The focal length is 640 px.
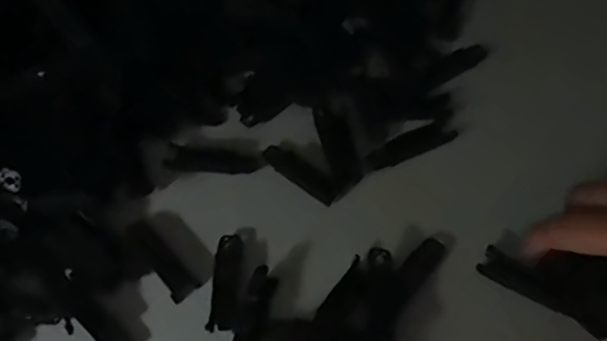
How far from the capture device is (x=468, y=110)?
0.454 m

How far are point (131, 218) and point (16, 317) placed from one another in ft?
0.298

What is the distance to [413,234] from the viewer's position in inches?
15.75

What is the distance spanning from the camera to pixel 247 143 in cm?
45.8

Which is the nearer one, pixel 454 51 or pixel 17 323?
pixel 17 323

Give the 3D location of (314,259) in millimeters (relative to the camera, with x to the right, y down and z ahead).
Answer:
(7, 55, 395)

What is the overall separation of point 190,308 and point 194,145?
5.01 inches

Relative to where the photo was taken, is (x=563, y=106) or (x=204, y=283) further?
(x=563, y=106)

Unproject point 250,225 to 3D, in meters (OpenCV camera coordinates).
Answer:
(-0.035, 0.036, 0.416)

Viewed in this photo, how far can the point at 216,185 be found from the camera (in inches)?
17.27

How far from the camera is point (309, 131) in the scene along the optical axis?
0.452 m

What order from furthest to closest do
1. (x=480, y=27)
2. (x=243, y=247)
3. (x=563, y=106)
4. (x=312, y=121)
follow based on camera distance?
(x=563, y=106) > (x=480, y=27) > (x=312, y=121) > (x=243, y=247)

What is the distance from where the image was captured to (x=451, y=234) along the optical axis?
1.308ft

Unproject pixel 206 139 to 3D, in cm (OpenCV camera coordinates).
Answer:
(-7.0, -2.3, 46.3)

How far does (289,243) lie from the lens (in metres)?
0.406

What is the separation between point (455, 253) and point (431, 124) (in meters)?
0.105

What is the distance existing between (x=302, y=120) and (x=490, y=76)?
0.143m

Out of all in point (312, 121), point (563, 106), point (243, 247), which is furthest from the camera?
point (563, 106)

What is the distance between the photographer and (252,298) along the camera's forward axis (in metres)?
0.378

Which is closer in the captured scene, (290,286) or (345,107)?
(290,286)

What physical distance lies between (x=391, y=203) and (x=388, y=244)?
32mm

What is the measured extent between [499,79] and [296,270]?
0.691 feet

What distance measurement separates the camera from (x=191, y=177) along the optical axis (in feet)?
1.456
